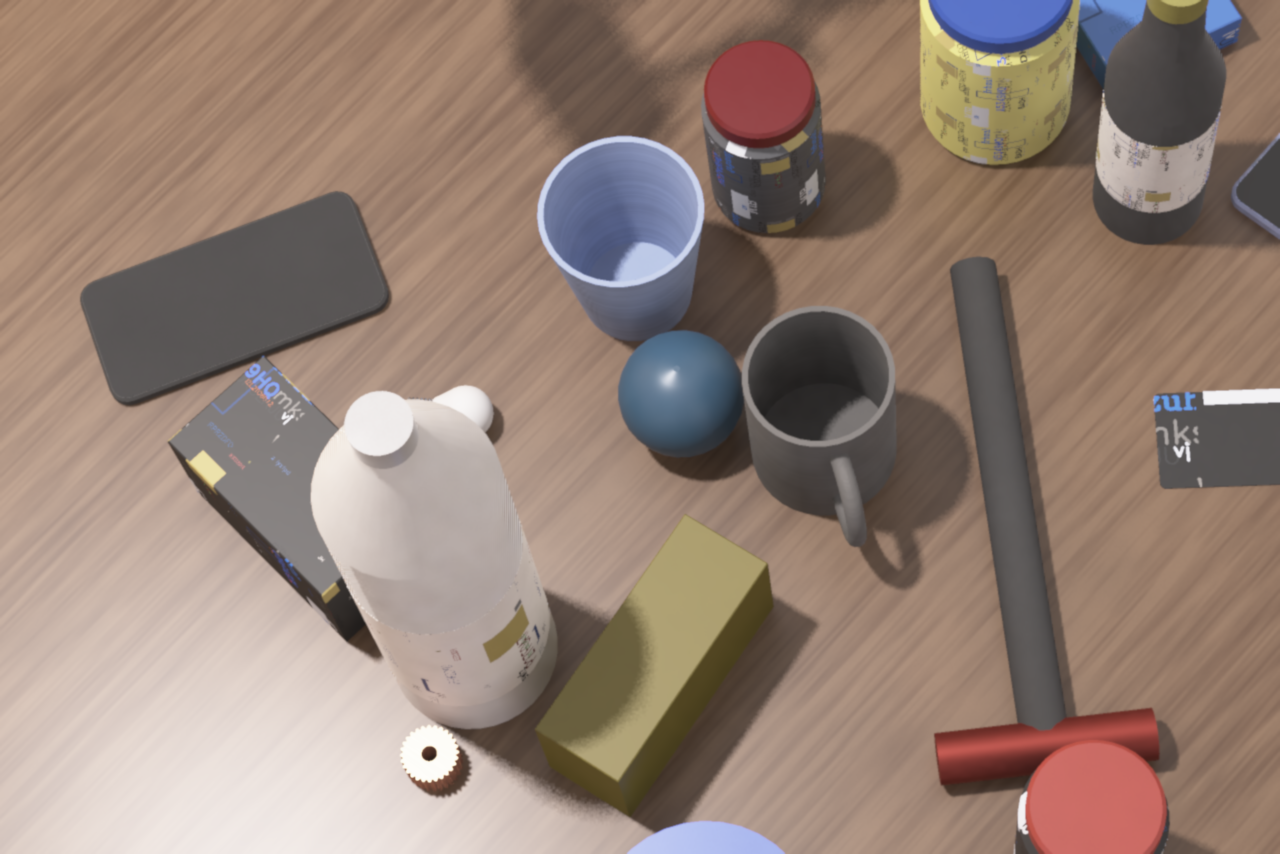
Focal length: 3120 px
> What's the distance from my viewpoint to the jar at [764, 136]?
Its depth is about 1.60 metres.
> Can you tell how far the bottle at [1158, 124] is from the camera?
Approximately 1.56 metres.
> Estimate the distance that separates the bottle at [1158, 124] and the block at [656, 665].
My estimate is 0.37 metres.
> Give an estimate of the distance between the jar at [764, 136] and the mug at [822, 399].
Roughly 0.15 metres.
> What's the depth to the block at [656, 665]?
Around 1.55 metres.
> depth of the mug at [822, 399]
1.66 metres from the camera.
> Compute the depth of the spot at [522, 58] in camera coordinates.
About 1.76 metres.
